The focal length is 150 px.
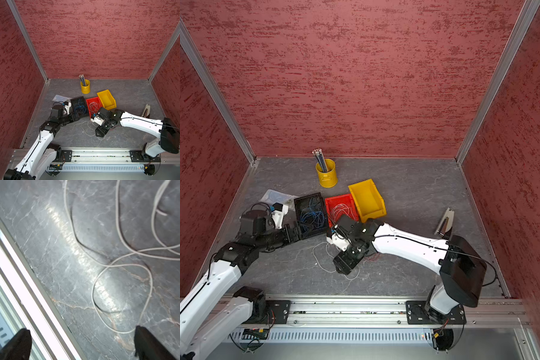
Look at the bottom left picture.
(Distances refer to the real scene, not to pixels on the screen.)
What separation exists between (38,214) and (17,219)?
35 mm

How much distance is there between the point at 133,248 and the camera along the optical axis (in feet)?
0.542

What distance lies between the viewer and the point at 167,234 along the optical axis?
153 millimetres

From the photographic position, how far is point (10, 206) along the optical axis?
18.9cm

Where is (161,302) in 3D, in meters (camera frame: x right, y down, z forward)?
(0.080, 0.033, 0.175)

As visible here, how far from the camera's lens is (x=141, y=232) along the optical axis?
0.520 feet

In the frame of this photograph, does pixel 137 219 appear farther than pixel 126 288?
No

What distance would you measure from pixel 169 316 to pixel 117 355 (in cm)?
8.3

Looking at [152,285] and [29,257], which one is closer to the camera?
[152,285]

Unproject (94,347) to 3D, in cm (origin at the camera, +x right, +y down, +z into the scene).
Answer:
(0.5, 9.8, 21.5)

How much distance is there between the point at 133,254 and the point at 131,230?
0.083 feet

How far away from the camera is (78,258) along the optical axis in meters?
0.185

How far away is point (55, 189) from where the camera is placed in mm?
168

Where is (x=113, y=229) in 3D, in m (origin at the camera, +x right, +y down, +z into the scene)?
(0.027, -0.044, 0.164)

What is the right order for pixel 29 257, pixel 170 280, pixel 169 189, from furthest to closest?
pixel 29 257
pixel 170 280
pixel 169 189

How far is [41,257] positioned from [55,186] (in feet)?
0.287

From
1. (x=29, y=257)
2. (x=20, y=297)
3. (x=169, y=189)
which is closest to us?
(x=169, y=189)

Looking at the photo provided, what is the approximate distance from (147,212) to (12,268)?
0.193m

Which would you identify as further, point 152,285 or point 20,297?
point 20,297

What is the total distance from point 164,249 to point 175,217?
3.1cm

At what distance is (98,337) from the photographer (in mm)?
209

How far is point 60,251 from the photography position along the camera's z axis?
0.618 ft

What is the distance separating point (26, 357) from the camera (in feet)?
0.323
